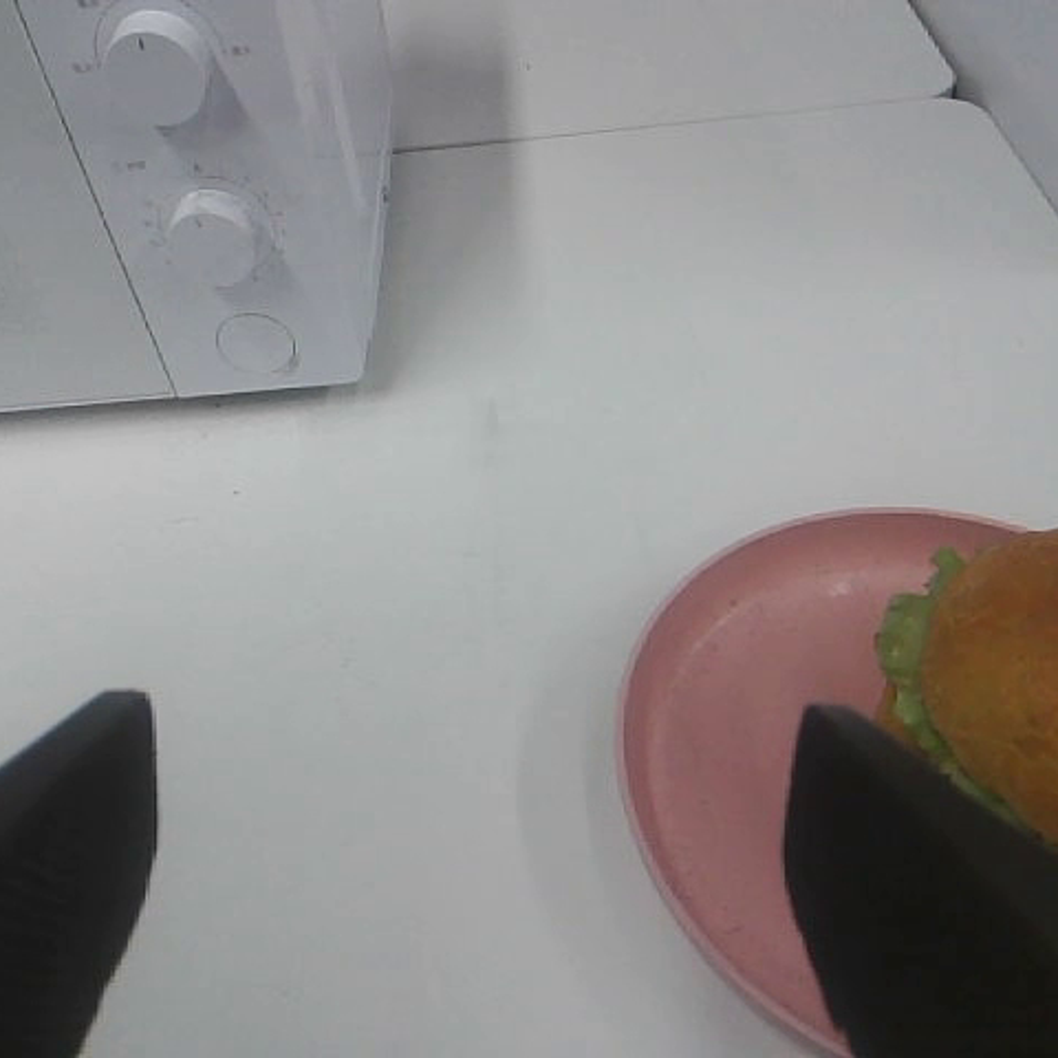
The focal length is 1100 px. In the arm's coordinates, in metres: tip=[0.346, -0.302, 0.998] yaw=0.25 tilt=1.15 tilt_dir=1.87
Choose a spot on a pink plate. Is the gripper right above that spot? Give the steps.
Pink plate: at (746, 730)
Where the gripper would land: below the image
Offset right in the image ~ 0.076 m
Offset up in the image ~ 0.155 m
Image right, in the arm's axes = (cos(yaw), sin(yaw)) = (cos(0.25), sin(0.25)) = (0.969, 0.247)
Image up, in the arm's axes = (-sin(yaw), cos(yaw)) = (-0.247, 0.969)
Move = offset right * image right + offset up * image up = 0.076 * (0.969, 0.247) + 0.155 * (-0.247, 0.969) = (0.035, 0.169) m
Goal = tip + move = (0.346, -0.302) + (0.035, 0.169) = (0.381, -0.133) m
Length of the move = sqrt(0.035**2 + 0.169**2) = 0.173 m
Lined up (within 0.02 m)? 0.173 >= 0.02, so no
